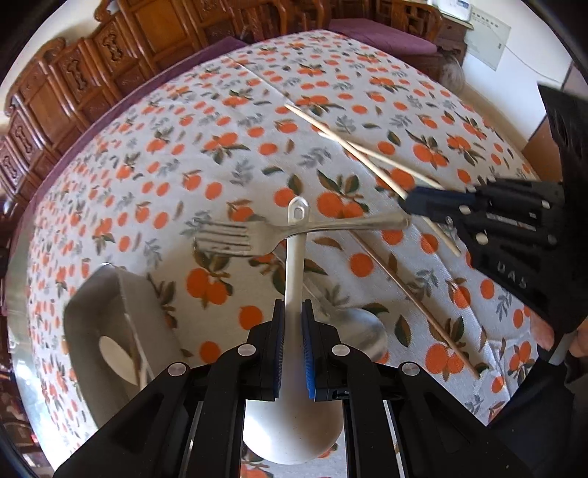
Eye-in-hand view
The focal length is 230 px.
### which is deeper the spot at pixel (473, 225) or the spot at pixel (283, 217)
the spot at pixel (283, 217)

### Estimate the camera's range to the spot at pixel (183, 223).
21.6 centimeters

### Next: depth of the spot at pixel (233, 159) minus depth of the spot at pixel (451, 311).
7.9 centimeters

### distance camera the spot at pixel (278, 366)
7.4 centimeters

### Measure how far the spot at pixel (233, 159) and the spot at pixel (344, 145) are from each other.
12.6 centimeters

### does the spot at pixel (344, 145) sit further than 40 centimeters away from the lens
no

